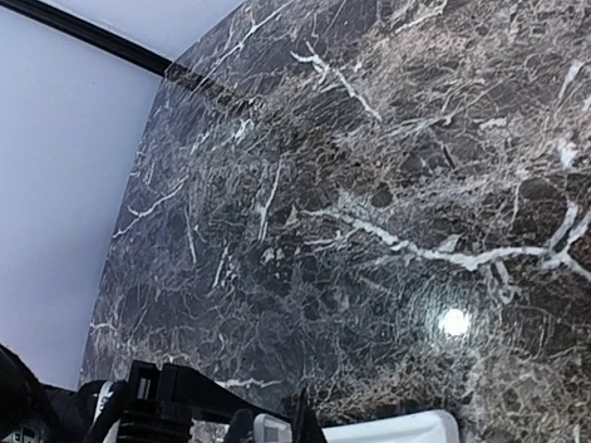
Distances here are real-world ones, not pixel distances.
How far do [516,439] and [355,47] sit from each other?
292 millimetres

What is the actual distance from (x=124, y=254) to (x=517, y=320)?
57.5 centimetres

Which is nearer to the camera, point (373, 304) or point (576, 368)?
point (576, 368)

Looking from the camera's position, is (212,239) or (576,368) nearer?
(576,368)

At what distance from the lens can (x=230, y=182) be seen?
0.414m

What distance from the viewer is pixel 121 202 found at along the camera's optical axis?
0.726 metres

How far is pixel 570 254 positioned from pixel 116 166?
77.2cm

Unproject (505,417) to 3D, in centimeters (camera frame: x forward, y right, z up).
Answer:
(15.8, 9.1, -8.5)

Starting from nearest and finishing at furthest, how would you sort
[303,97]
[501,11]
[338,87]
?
[501,11]
[338,87]
[303,97]

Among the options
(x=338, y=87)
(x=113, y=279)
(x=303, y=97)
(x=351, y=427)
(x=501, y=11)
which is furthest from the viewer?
(x=113, y=279)

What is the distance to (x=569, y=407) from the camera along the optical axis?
13.8 cm

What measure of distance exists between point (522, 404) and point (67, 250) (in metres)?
0.743

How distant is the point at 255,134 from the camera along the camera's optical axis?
1.337 feet

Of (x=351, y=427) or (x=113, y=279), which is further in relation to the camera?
(x=113, y=279)

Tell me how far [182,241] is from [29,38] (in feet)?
1.912

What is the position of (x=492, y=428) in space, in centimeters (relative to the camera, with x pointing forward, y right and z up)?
(16.0, 8.7, -9.0)

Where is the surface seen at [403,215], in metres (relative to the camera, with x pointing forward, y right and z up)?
(0.239, 0.061, 0.003)

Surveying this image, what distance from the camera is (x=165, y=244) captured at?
500mm

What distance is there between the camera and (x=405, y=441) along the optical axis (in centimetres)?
17.1

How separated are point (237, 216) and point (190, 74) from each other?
36.7 centimetres

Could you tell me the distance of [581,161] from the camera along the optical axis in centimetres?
16.4

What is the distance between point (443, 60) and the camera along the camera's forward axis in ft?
0.808

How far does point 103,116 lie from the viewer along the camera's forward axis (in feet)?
2.499
